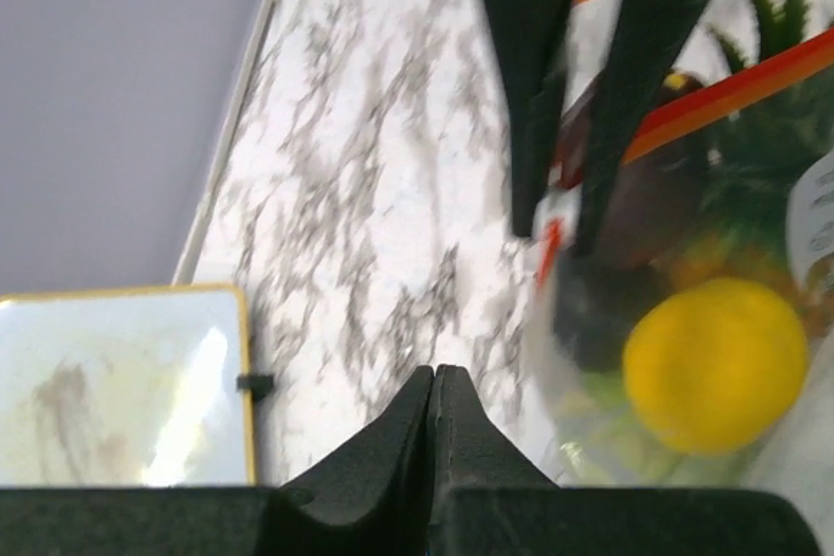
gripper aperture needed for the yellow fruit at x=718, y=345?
About 73mm
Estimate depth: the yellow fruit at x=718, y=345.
About 235mm
